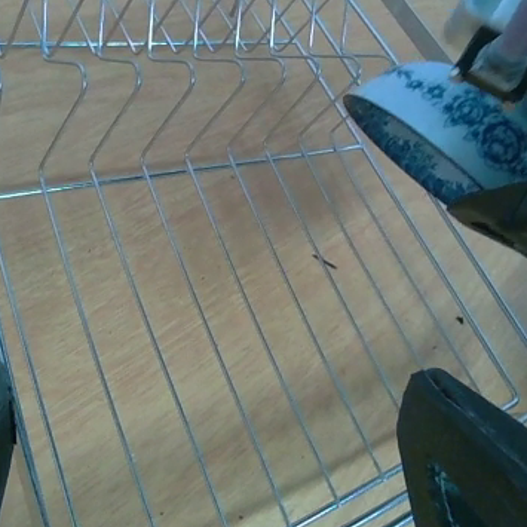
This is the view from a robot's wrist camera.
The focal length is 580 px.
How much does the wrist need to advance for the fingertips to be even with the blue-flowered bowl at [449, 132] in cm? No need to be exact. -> approx. 16 cm
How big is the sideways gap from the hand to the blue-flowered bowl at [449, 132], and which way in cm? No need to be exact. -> right 10 cm
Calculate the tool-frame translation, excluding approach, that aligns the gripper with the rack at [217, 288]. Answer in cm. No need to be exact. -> right 1 cm, down 13 cm
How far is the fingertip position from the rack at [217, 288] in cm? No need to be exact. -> approx. 25 cm
